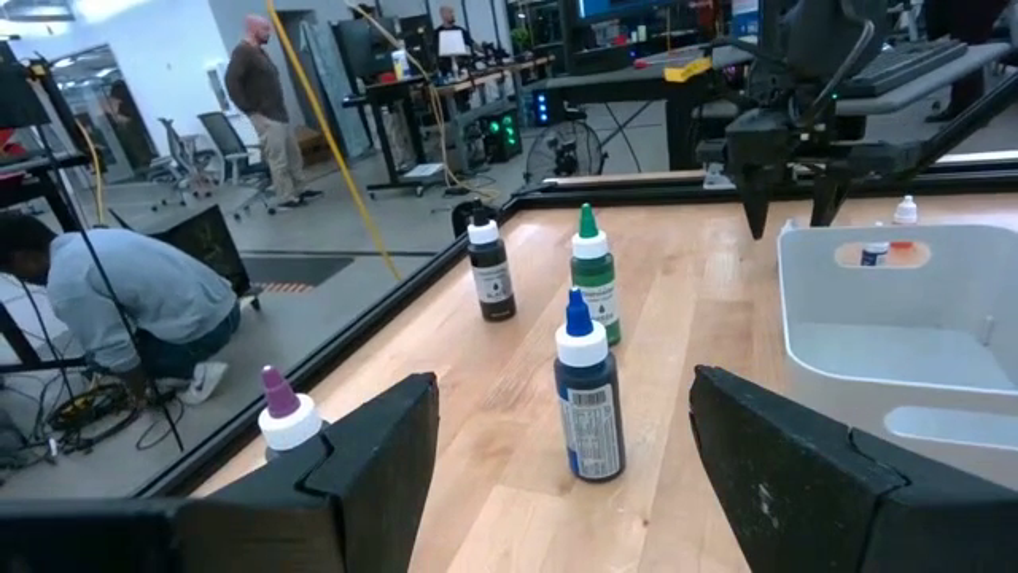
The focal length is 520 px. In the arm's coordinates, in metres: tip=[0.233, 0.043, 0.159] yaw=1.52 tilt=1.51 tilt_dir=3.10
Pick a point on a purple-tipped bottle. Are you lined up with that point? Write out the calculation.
Purple-tipped bottle: at (291, 422)
Where the gripper would land if lowered vertically: below the picture
Offset right in the picture ~ -0.133 m
Offset up in the picture ~ 0.111 m
Picture right, in the arm's axes = (cos(yaw), sin(yaw)) = (cos(1.52), sin(1.52)) = (0.051, 0.999)
Picture up, in the arm's axes = (-sin(yaw), cos(yaw)) = (-0.999, 0.051)
Move = offset right * picture right + offset up * picture up = -0.133 * (0.051, 0.999) + 0.111 * (-0.999, 0.051) = (-0.118, -0.127) m
Goal = tip + move = (0.233, 0.043) + (-0.118, -0.127) = (0.115, -0.084) m
Length of the move = sqrt((-0.118)**2 + (-0.127)**2) = 0.173 m
Lined up (within 0.02 m)? 0.173 >= 0.02, so no
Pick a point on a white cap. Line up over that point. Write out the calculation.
White cap: at (482, 233)
Where the gripper would land if lowered vertically: below the picture
Offset right in the picture ~ -0.051 m
Offset up in the picture ~ 0.359 m
Picture right, in the arm's axes = (cos(yaw), sin(yaw)) = (cos(1.52), sin(1.52)) = (0.051, 0.999)
Picture up, in the arm's axes = (-sin(yaw), cos(yaw)) = (-0.999, 0.051)
Move = offset right * picture right + offset up * picture up = -0.051 * (0.051, 0.999) + 0.359 * (-0.999, 0.051) = (-0.361, -0.033) m
Goal = tip + move = (0.233, 0.043) + (-0.361, -0.033) = (-0.128, 0.010) m
Length of the move = sqrt((-0.361)**2 + (-0.033)**2) = 0.363 m
Lined up already (within 0.02 m)? 0.363 >= 0.02, so no
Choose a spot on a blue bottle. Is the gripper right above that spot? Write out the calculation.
Blue bottle: at (584, 365)
Where the gripper would land if lowered vertically: below the picture
Offset right in the picture ~ 0.014 m
Offset up in the picture ~ 0.143 m
Picture right, in the arm's axes = (cos(yaw), sin(yaw)) = (cos(1.52), sin(1.52)) = (0.051, 0.999)
Picture up, in the arm's axes = (-sin(yaw), cos(yaw)) = (-0.999, 0.051)
Move = offset right * picture right + offset up * picture up = 0.014 * (0.051, 0.999) + 0.143 * (-0.999, 0.051) = (-0.142, 0.021) m
Goal = tip + move = (0.233, 0.043) + (-0.142, 0.021) = (0.091, 0.064) m
Length of the move = sqrt((-0.142)**2 + 0.021**2) = 0.144 m
Lined up (within 0.02 m)? 0.144 >= 0.02, so no
